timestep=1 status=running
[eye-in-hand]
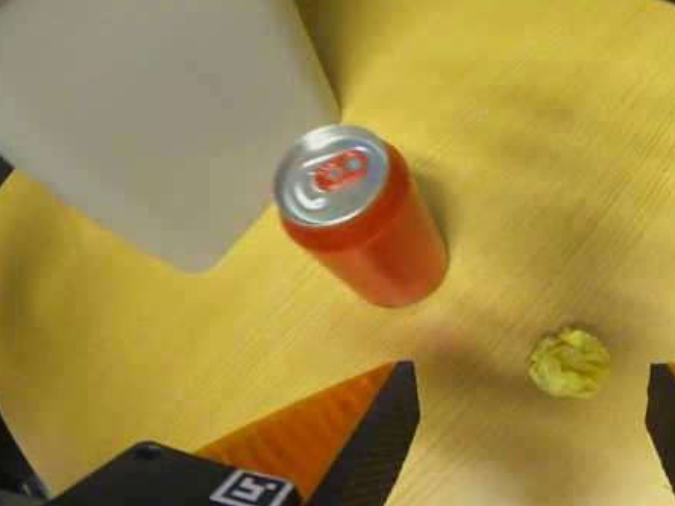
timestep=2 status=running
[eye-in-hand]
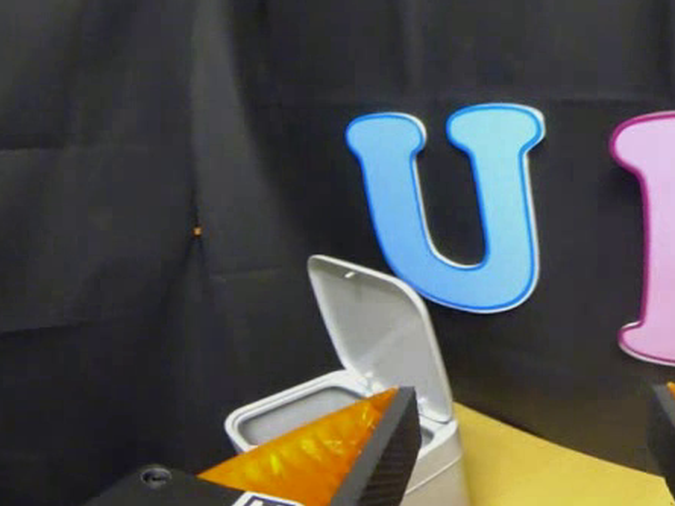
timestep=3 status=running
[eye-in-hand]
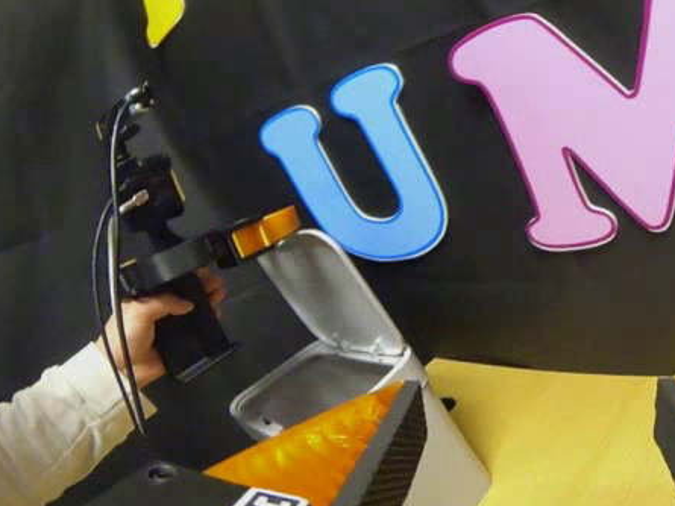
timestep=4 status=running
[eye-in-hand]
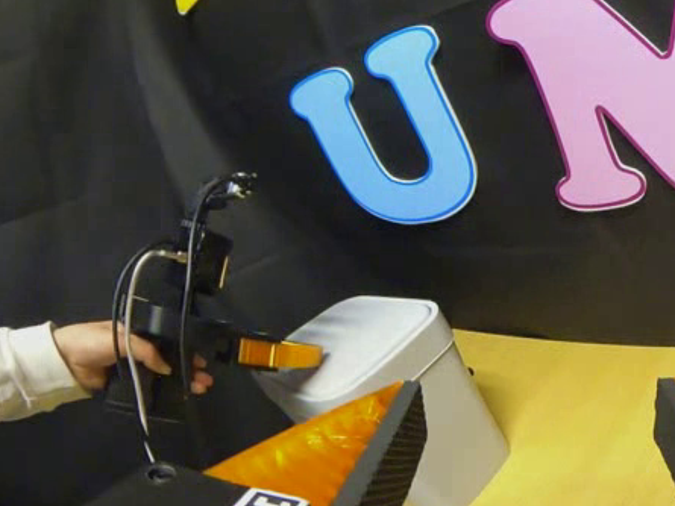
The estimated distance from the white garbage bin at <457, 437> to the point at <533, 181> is 40 cm.
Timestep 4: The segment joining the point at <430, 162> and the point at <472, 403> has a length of 40 cm.
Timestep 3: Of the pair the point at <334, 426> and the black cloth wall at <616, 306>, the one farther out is the black cloth wall at <616, 306>.
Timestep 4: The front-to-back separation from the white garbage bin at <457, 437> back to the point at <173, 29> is 44 cm.
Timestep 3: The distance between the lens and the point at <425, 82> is 57 cm.
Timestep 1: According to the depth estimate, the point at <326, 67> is 40 cm from the camera.
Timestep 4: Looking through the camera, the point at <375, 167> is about 81 cm away.
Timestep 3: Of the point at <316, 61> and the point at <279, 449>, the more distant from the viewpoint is the point at <316, 61>.
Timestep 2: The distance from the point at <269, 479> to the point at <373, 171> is 69 cm.
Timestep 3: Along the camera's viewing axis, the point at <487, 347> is 82 cm out.
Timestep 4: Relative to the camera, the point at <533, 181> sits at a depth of 60 cm.
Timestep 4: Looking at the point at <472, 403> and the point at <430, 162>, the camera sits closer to the point at <472, 403>.
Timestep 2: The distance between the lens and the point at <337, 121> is 79 cm.
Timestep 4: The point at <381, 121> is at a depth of 74 cm.
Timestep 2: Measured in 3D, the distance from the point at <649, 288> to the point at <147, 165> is 101 cm.
